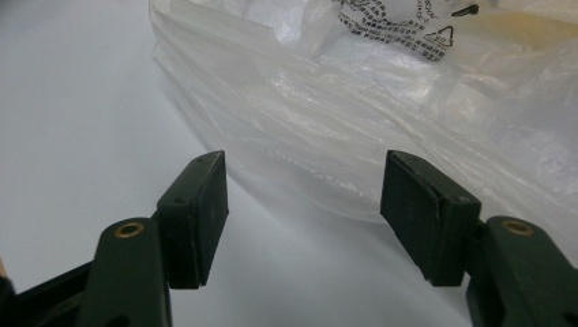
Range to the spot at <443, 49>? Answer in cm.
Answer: 17.1
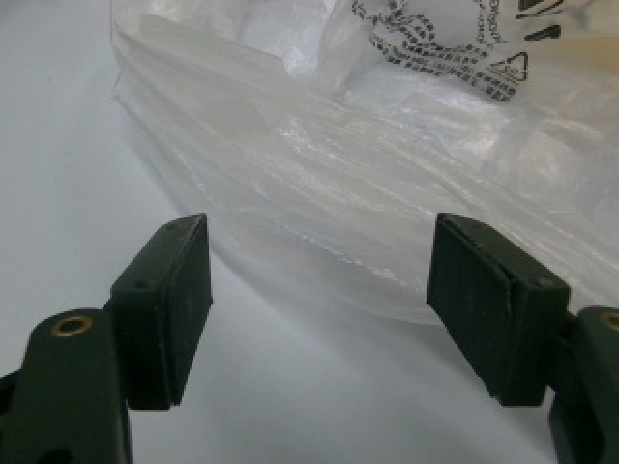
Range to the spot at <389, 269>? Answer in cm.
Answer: 16.0
